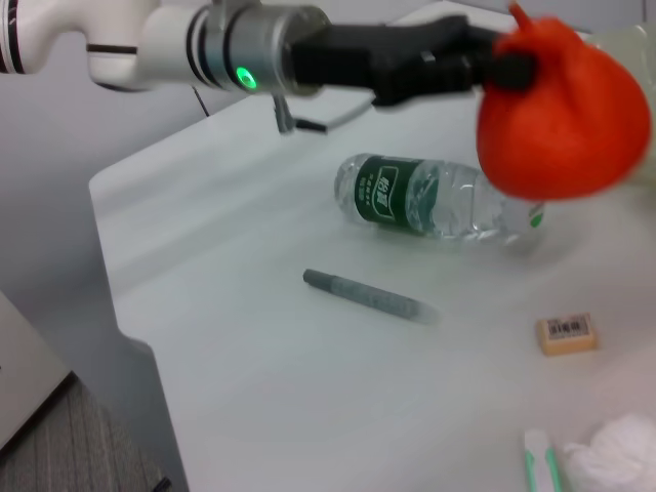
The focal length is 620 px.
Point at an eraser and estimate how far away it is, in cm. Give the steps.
Pixel: (561, 335)
Opposite edges: (564, 317), (569, 353)
Apparent size = √((569 - 564)² + (353 - 317)²) = 36 px
Actual size ≈ 2.3 cm
Depth = focal length · actual size / apparent size = 620 · 2.3 / 36 = 39.6 cm
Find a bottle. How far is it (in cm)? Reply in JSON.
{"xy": [438, 199], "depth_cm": 47.9}
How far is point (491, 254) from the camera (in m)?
0.48
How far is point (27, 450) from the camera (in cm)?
173.4
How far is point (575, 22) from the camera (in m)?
0.73
